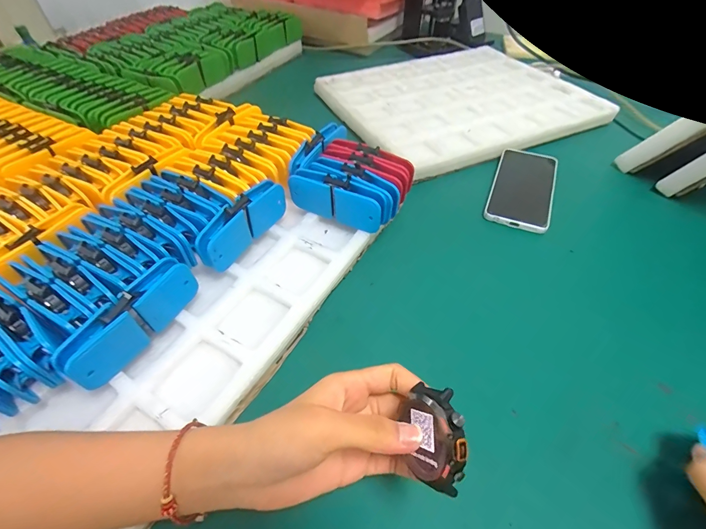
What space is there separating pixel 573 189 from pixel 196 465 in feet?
1.75

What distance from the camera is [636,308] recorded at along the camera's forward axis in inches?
14.23

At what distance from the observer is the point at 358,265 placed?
1.322 feet

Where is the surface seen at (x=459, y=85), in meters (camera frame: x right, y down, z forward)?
(0.206, -0.347, 0.672)

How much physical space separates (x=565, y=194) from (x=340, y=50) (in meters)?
0.64

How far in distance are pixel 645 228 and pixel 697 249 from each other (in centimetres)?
5.6

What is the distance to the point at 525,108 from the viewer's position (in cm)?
60.5

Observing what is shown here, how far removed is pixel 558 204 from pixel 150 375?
19.83 inches

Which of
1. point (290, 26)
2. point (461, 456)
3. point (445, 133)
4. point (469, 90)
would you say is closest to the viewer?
point (461, 456)

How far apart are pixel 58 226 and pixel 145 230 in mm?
77

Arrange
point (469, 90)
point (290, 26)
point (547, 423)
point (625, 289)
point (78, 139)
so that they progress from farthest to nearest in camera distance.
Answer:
point (290, 26) → point (469, 90) → point (78, 139) → point (625, 289) → point (547, 423)

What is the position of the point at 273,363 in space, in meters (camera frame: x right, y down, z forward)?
(-0.071, 0.088, 0.310)

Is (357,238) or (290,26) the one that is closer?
(357,238)

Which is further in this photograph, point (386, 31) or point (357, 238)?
point (386, 31)

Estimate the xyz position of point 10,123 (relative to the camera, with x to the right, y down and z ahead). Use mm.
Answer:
(-442, -182, 449)

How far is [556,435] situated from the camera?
0.946ft

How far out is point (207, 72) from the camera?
25.46 inches

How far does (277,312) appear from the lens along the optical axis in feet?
1.08

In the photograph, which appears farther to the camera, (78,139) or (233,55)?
(233,55)

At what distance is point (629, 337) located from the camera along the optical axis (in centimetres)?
33.9

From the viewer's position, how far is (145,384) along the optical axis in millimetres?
281

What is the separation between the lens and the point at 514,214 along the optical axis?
450 mm

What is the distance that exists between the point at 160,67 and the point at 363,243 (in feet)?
1.68
